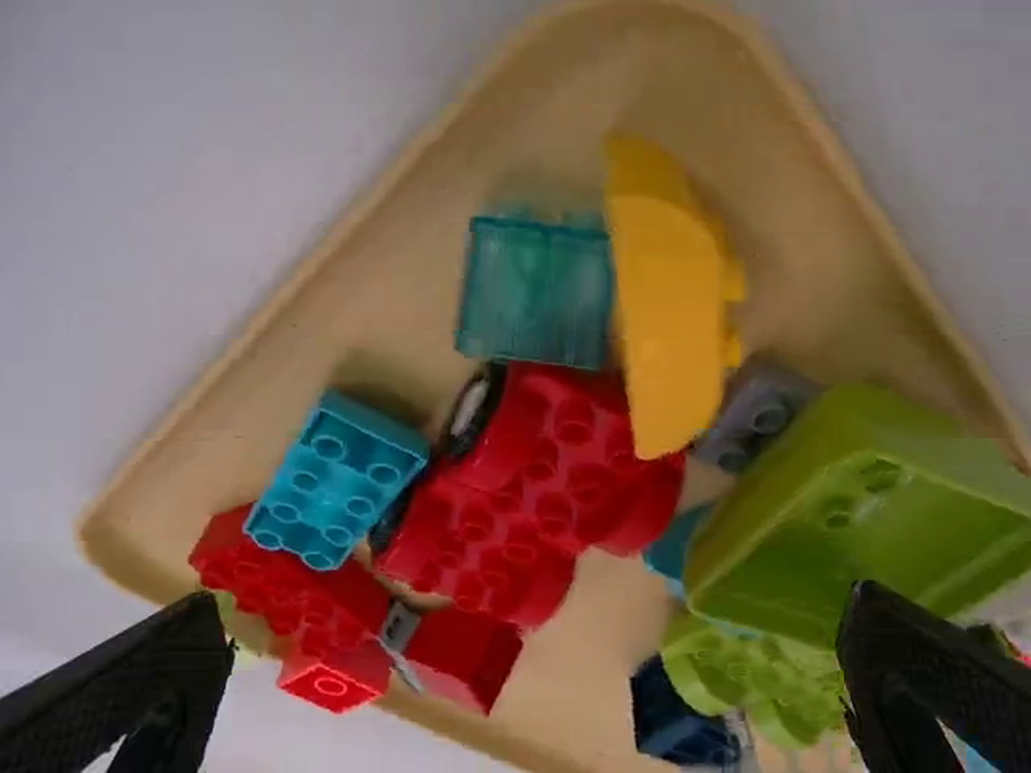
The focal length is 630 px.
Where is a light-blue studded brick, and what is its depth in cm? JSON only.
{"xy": [335, 479], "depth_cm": 17.9}
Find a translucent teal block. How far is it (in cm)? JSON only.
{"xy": [535, 292], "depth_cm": 13.7}
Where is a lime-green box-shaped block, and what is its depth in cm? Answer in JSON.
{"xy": [864, 516], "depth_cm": 16.9}
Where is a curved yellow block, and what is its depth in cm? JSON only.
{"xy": [664, 308], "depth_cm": 12.5}
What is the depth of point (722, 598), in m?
0.163
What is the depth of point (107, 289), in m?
0.166
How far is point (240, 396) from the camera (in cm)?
18.6
